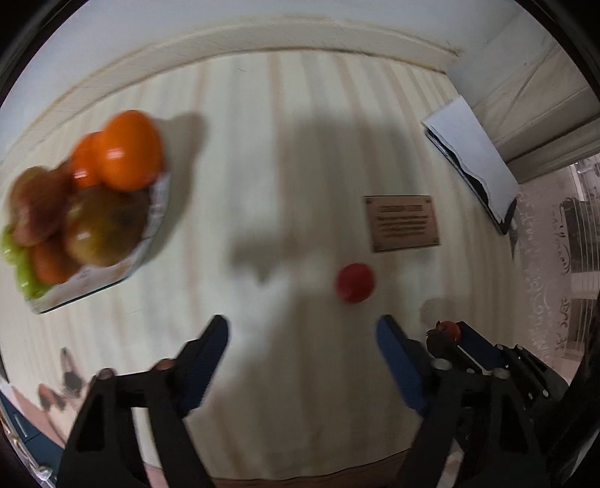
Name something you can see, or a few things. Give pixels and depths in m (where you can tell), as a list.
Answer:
- brown plaque (403, 223): 0.191 m
- glass dish (154, 221)

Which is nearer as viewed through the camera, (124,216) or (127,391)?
(127,391)

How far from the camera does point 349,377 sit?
0.175 meters

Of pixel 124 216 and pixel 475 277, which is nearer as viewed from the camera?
pixel 124 216

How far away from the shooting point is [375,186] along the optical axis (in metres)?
0.191

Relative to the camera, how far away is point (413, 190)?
19.5 centimetres

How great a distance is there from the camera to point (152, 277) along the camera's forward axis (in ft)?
0.544

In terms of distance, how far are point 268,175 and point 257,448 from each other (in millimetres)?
253

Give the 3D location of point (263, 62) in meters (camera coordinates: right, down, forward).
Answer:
(-0.043, -0.219, 0.192)

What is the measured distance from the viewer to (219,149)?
180 mm

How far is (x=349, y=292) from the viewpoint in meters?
0.162

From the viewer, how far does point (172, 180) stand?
0.174 m

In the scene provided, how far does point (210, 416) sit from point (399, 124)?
1.130ft

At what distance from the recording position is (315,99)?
193 millimetres

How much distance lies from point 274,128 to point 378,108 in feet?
0.375

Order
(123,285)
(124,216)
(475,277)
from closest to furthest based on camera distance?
(124,216) < (123,285) < (475,277)

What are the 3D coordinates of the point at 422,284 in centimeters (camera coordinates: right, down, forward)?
(11.0, 2.7, 18.8)

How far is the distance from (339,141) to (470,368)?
0.209m
